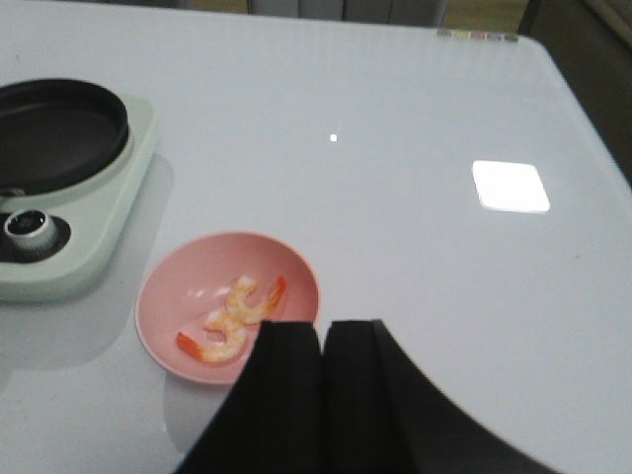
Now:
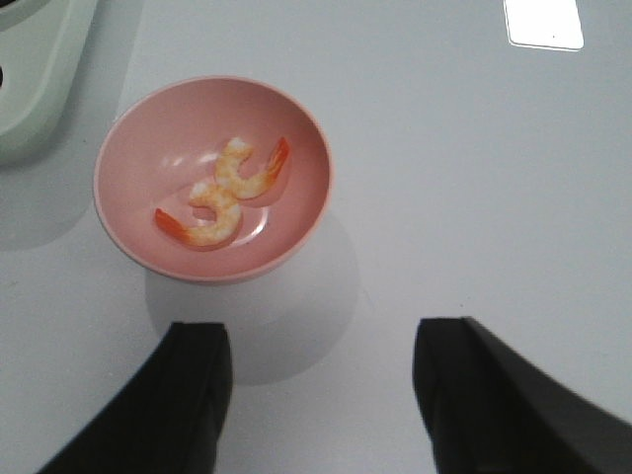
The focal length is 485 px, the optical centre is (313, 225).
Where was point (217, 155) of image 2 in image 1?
[229, 290]
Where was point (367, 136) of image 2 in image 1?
[348, 276]
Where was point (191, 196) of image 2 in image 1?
[206, 322]
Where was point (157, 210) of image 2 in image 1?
[179, 334]
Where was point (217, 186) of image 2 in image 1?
[228, 314]
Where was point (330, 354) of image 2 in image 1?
hidden
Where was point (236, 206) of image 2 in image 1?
[242, 330]
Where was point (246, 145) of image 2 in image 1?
[252, 282]
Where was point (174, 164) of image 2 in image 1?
[194, 297]
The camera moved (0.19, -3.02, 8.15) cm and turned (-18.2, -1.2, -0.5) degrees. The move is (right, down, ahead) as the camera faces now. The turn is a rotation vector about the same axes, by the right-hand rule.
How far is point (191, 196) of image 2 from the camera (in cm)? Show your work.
Match in image 1: (206, 322)
Lens distortion: small
Corrected for the turn = (206, 322) rotated by (18.2, 1.2, 0.5) degrees = (218, 165)
Disparity in y = 165 - 196 = -31 px
Pixels from centre = 165 - 225 = -60 px
Depth = (focal length * move down - pixels from centre * move ahead) / disparity = (485 * (-3.02) - (-60) * 8.15) / (-31) = (-1464.7 - (-489)) / (-31) = -975.7 / (-31) = 31.5 cm
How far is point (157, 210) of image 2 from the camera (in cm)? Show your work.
Match in image 1: (179, 334)
Lens distortion: small
Corrected for the turn = (179, 334) rotated by (18.2, 1.2, 0.5) degrees = (192, 177)
Disparity in x = 192 - 157 = 35 px
Pixels from centre = 192 - 313 = -121 px
Depth = (focal length * move right - pixels from centre * move ahead) / disparity = (485 * 0.19 - (-121) * 8.15) / 35 = (92.15 - (-986.15)) / 35 = 1078.3 / 35 = 30.8 cm
